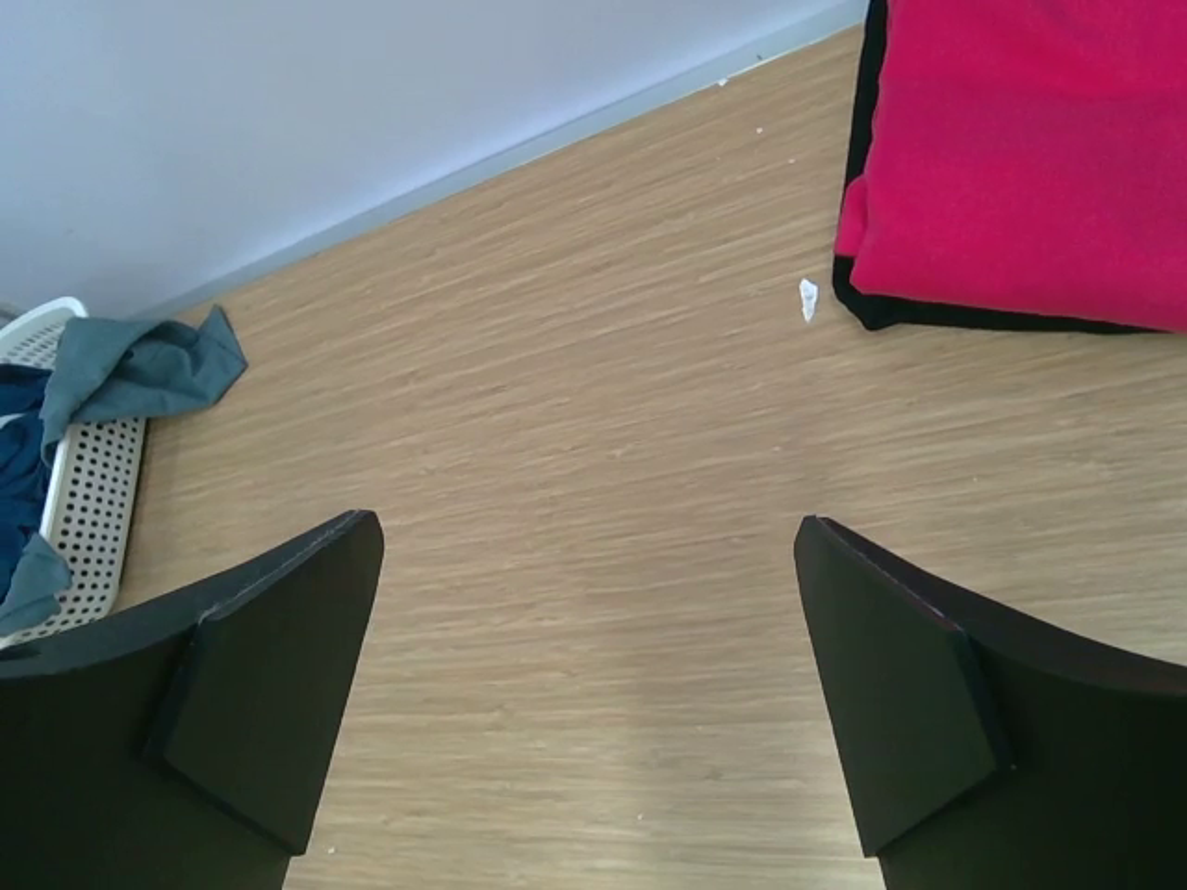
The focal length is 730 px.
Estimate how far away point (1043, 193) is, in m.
0.32
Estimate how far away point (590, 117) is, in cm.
56.5
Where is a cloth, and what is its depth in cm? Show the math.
Position in the image: (117, 369)
Edges: (115, 321), (147, 416)
Span in pixels = √((147 - 115)² + (416 - 321)²) = 100 px
Physical span ≈ 9.1 cm
Distance from the camera = focal length · physical span / span in pixels = 730 · 9.1 / 100 = 66.4 cm
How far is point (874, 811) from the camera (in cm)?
10.8
